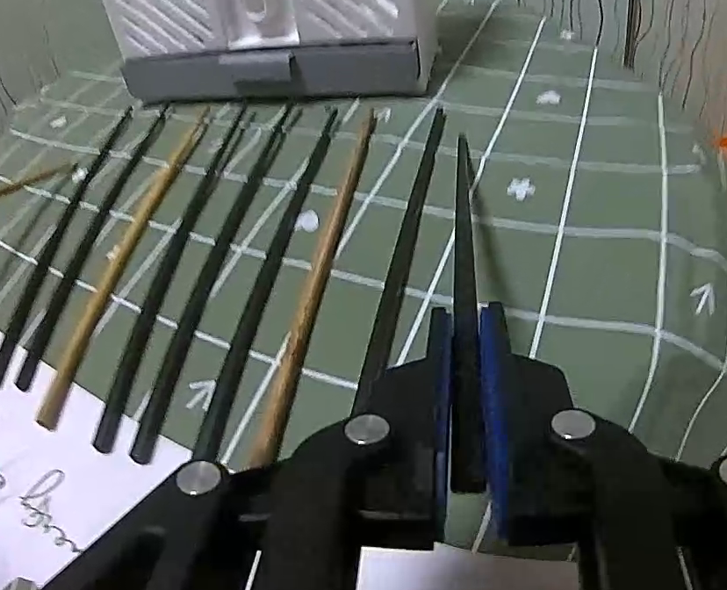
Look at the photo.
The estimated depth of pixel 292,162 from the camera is 30.4 cm.
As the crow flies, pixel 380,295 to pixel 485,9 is 32.4 cm.
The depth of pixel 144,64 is 35.6 cm.
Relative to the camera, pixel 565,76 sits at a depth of 32.5 cm.
